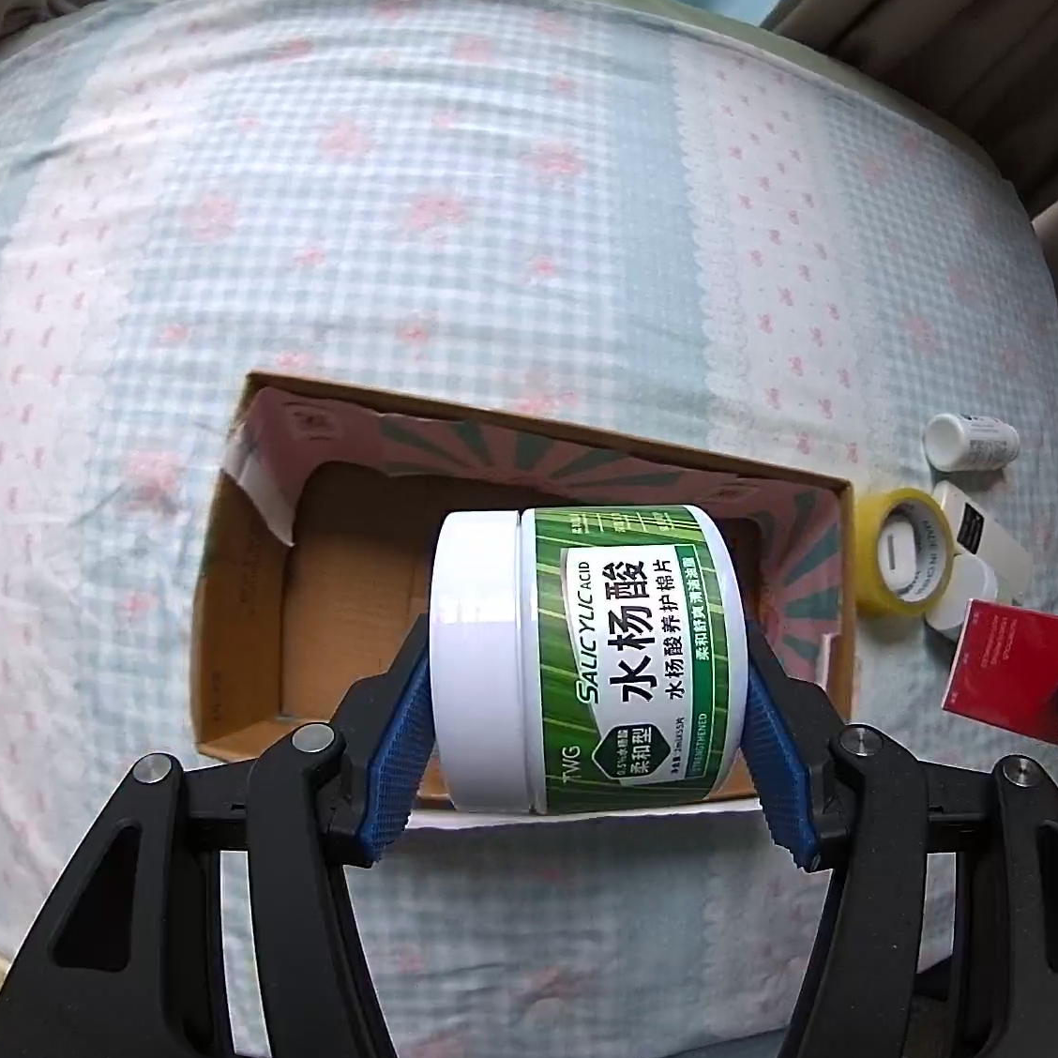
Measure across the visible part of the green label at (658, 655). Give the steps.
Real size ≈ 3.2 cm
Edges: (539, 661), (727, 652)
Size in pixels = sqrt((727 - 539)^2 + (661 - 652)^2) = 188 px
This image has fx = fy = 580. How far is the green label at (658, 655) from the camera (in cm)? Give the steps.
Depth = focal length * real size / size in pixels = 580 * 3.2 / 188 = 9.9 cm
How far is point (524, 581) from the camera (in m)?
0.10
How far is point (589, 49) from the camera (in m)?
0.45
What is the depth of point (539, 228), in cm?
38.9
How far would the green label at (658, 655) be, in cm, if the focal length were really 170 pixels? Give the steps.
Depth = focal length * real size / size in pixels = 170 * 3.2 / 188 = 2.9 cm
